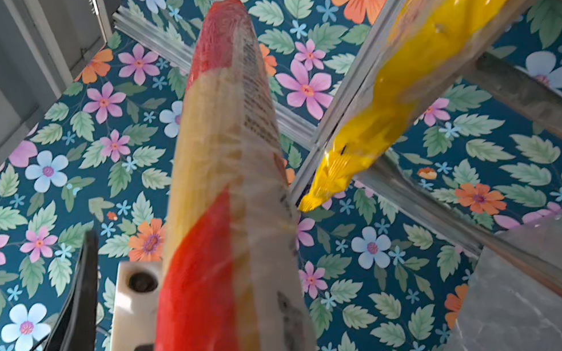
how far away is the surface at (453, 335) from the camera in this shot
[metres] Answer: 0.73 metres
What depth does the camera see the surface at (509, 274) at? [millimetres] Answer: 698 millimetres
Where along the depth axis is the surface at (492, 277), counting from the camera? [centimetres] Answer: 74 centimetres
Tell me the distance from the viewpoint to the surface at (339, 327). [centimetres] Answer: 78 centimetres
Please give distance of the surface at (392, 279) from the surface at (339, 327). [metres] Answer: 0.16 metres
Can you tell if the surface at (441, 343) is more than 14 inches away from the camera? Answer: yes
